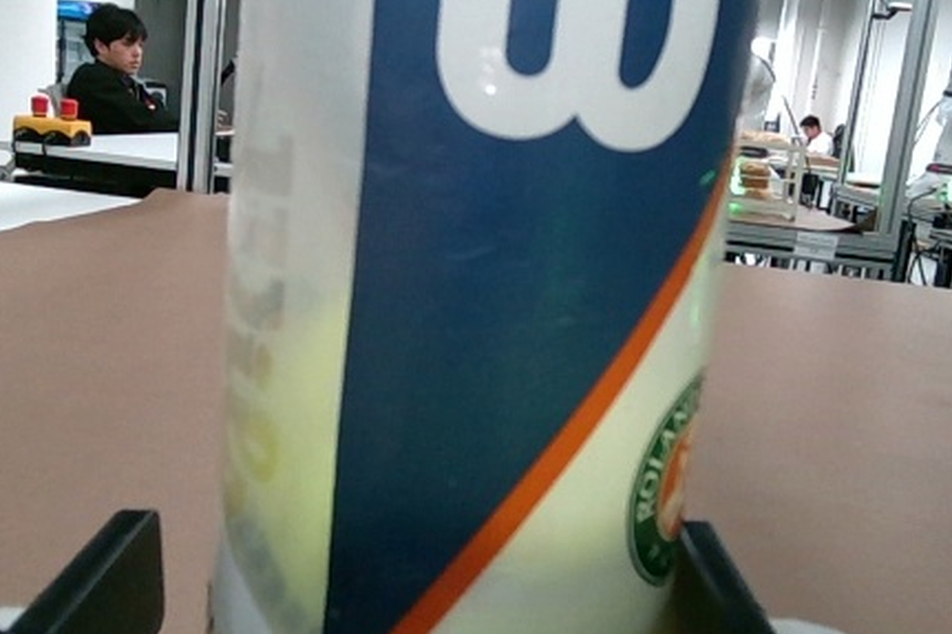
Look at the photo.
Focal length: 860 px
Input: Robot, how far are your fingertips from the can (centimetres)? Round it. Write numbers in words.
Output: nine centimetres
